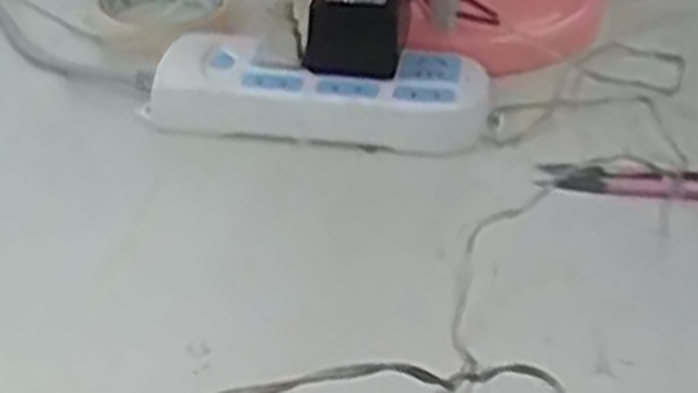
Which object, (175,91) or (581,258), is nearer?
(581,258)

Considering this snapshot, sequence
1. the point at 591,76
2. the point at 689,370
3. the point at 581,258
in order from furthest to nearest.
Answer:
1. the point at 591,76
2. the point at 581,258
3. the point at 689,370

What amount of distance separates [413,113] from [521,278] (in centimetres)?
12.4

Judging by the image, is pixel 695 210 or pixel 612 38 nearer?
pixel 695 210

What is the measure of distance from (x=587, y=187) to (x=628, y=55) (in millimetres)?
146

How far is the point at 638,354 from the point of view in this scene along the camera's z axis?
1.483 feet

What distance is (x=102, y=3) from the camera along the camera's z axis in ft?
2.355

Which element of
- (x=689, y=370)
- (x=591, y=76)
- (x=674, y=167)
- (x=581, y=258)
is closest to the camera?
(x=689, y=370)

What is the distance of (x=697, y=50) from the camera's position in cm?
68.3

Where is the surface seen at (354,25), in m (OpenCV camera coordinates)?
(0.003, -0.093, 0.582)

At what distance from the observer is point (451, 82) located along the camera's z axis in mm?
592

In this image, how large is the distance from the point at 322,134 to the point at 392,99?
0.043 m

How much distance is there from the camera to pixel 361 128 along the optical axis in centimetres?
57.9

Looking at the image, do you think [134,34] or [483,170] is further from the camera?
[134,34]

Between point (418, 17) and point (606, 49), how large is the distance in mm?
116

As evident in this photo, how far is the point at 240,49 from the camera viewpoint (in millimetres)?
615

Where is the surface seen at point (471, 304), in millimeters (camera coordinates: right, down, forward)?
(52, 46, 462)

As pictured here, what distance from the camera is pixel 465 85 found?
591 millimetres

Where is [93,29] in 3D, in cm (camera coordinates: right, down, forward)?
(-16.5, -10.8, 68.8)

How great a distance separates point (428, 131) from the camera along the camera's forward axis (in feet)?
1.875

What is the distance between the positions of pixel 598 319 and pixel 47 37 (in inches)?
15.86

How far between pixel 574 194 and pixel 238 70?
0.197m

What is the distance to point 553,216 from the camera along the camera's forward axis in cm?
53.3
